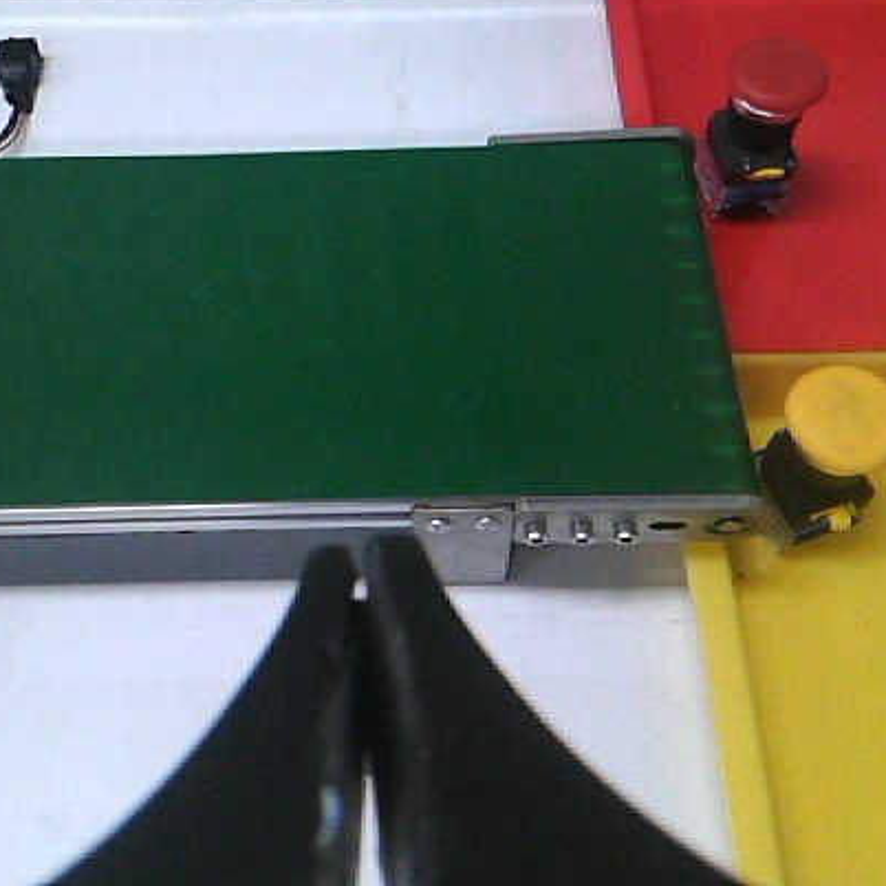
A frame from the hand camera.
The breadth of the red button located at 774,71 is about 36 mm.
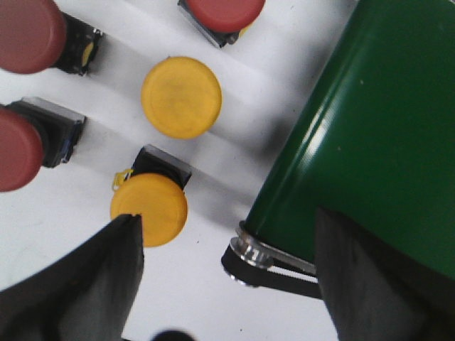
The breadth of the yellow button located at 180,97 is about 38 mm.
